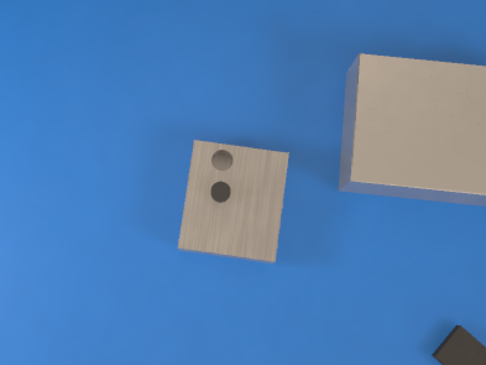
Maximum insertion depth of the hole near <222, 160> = 1.6 cm
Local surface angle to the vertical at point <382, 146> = 90 deg
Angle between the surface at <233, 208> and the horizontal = 0 deg
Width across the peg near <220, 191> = 1.5 cm
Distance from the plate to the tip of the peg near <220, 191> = 0.8 cm
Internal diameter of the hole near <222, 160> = 1.7 cm
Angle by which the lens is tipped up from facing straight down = 12 deg
